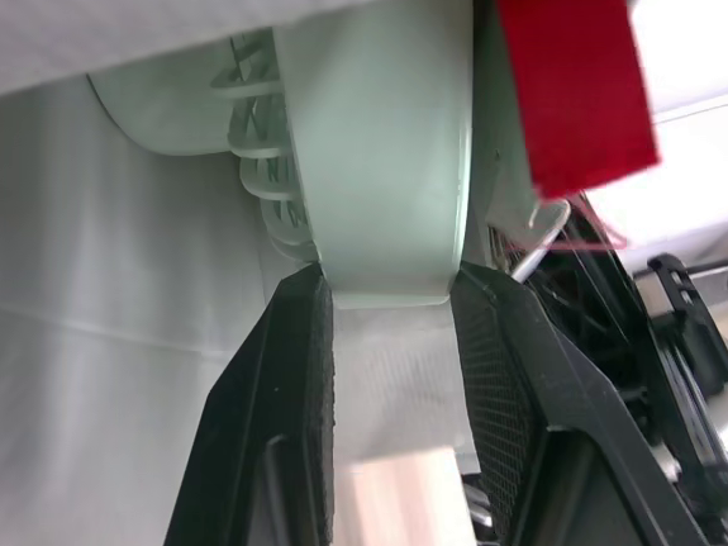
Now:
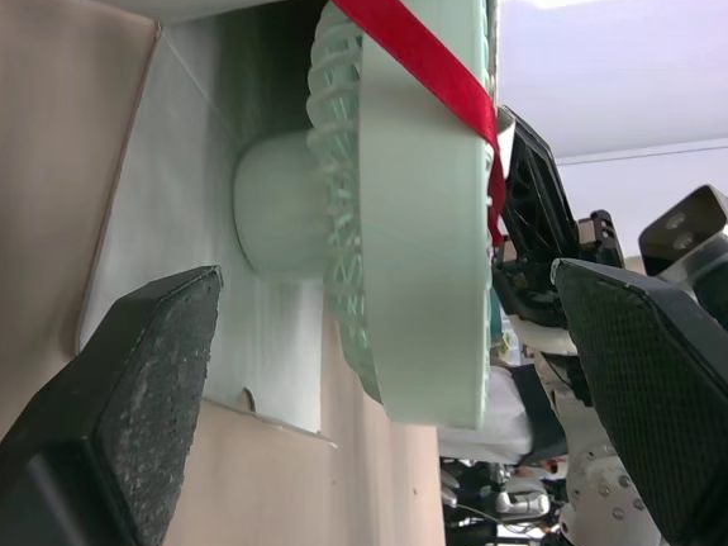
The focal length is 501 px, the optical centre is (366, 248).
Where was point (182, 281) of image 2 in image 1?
on the gripper
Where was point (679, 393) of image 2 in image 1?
on the gripper
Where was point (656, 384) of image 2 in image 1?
on the gripper
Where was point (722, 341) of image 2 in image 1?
on the gripper
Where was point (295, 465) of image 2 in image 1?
out of view
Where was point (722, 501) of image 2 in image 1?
on the gripper
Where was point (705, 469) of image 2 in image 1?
on the gripper
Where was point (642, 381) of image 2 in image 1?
on the gripper
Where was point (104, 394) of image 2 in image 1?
on the gripper
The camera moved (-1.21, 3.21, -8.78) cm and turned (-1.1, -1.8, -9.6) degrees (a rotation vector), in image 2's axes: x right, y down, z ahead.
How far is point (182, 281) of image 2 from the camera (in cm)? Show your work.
In image 1: it moves with the camera, so can't triangulate
Estimated depth ≈ 8.8 cm
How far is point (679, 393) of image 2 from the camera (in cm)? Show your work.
In image 1: it moves with the camera, so can't triangulate
Estimated depth ≈ 6.5 cm
